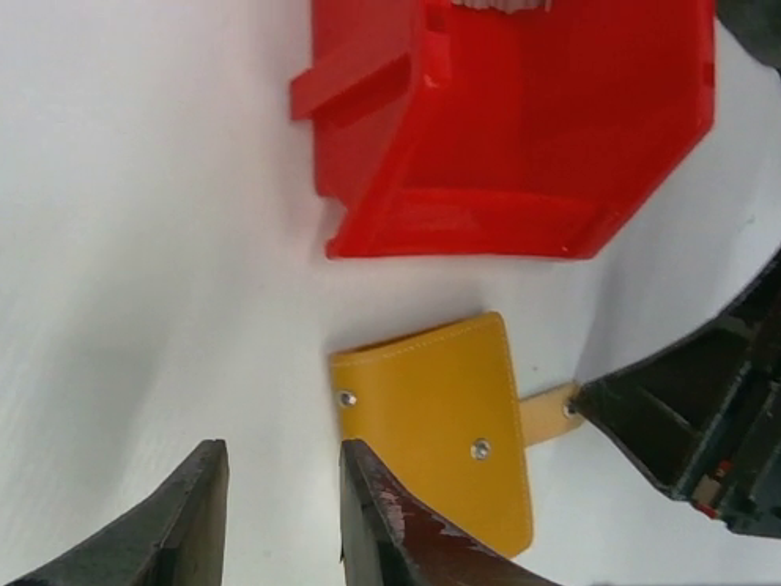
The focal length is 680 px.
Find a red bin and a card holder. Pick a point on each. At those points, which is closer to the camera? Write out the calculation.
Red bin: pixel (509, 123), depth ≈ 28.0 cm
Card holder: pixel (425, 386), depth ≈ 25.3 cm
Depths: 25.3 < 28.0
Closer: card holder
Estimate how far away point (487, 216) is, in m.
0.23
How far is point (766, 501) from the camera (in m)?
0.21
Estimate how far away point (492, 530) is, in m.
0.28
